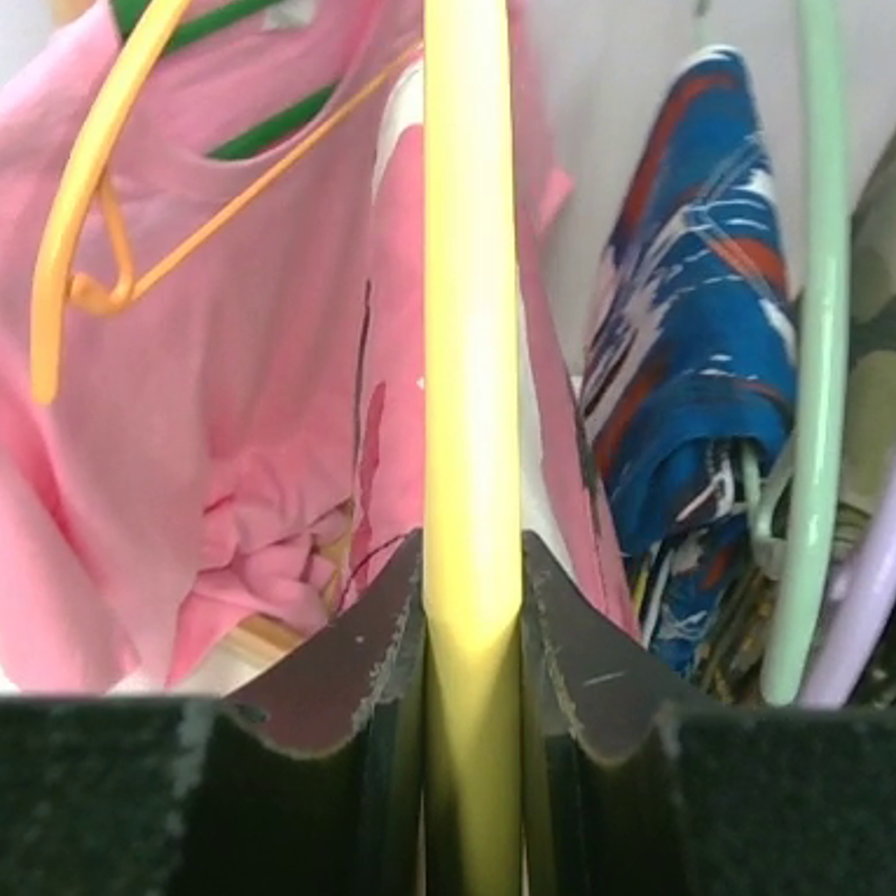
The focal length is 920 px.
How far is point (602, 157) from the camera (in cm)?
68.6
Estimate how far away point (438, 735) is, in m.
0.109
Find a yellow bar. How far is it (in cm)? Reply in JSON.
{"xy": [471, 569], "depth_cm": 11.5}
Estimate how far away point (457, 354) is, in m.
0.119
